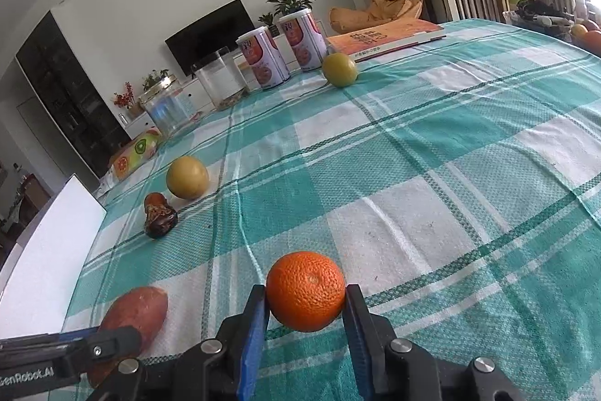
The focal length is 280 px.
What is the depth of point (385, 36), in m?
0.423
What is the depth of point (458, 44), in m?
0.346
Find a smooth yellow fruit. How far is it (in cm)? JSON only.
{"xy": [187, 178], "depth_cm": 27.9}
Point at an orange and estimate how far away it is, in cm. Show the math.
Pixel: (306, 285)
Edges: (305, 251), (305, 331)
Size in the image = 331 - 251 = 80 px
Physical size ~ 3.3 cm
Distance = focal length * physical size / size in the image = 280 * 3.3 / 80 = 11.6 cm
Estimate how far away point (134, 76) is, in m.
2.339
